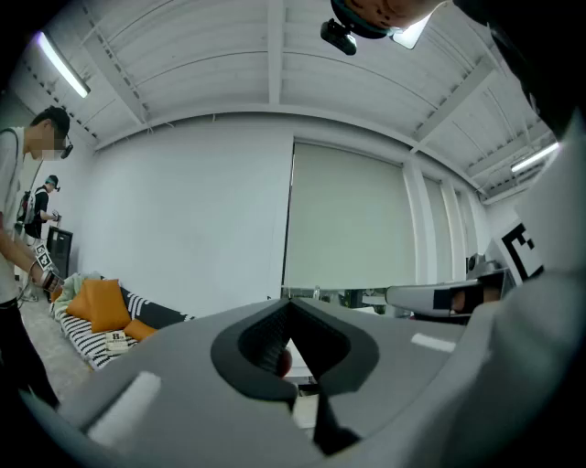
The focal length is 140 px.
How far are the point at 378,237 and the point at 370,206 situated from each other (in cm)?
34.5

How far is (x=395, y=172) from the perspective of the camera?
152.7 cm

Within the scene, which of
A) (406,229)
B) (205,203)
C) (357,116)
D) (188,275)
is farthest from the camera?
(406,229)

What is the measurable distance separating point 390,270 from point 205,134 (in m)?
2.472

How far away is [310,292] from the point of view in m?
1.126

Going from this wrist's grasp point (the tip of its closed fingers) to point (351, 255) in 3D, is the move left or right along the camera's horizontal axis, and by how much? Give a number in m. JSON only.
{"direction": "right", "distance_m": 0.569}

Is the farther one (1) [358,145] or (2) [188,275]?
(1) [358,145]

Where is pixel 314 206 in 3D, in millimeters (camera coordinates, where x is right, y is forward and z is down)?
(238, 1293, -238)

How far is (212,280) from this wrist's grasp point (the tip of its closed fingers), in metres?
1.046

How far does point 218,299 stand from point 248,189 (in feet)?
2.935

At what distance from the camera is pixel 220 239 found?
99.2cm

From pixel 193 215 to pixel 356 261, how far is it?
1.504 metres

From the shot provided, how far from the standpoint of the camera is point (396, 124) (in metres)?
1.222

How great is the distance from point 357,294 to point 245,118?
2234mm

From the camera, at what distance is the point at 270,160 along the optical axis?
1177mm

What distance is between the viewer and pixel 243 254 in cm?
98.3

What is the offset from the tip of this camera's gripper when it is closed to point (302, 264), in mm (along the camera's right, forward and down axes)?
(105, 1056, 238)

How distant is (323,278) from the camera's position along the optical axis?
1155 mm

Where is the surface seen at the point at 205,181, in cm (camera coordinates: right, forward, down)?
(-74.8, 108.4, -44.3)

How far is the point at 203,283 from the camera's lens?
0.909 m

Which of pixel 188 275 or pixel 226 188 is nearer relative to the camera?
pixel 188 275

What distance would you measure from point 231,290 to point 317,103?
1.907m

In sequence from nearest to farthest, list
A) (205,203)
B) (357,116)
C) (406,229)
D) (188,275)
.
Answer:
(188,275) → (205,203) → (357,116) → (406,229)

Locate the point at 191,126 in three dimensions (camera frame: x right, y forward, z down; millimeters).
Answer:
(-1187, 1226, -1275)

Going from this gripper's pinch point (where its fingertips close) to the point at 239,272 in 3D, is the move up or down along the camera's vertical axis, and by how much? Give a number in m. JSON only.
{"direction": "down", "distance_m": 0.253}

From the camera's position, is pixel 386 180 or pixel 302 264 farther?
pixel 386 180

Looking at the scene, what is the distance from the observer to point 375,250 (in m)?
1.255
